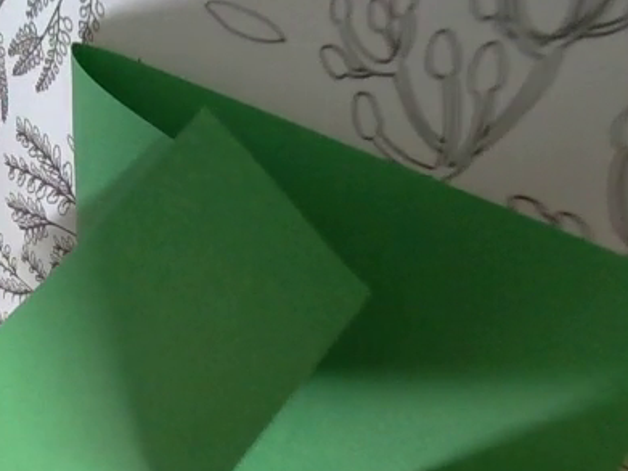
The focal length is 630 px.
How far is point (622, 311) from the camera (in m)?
0.064
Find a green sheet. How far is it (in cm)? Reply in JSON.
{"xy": [513, 354], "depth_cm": 7.4}
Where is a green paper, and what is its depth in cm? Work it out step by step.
Pixel: (119, 394)
Edge pixels: (51, 277), (249, 443)
Span in pixels = √((249 - 51)² + (443 - 277)²) = 258 px
True span ≈ 4.0 cm
Distance from the camera = focal length × true span / span in pixels = 630 × 4.0 / 258 = 9.8 cm
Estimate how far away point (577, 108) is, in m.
0.061
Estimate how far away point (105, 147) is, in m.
0.107
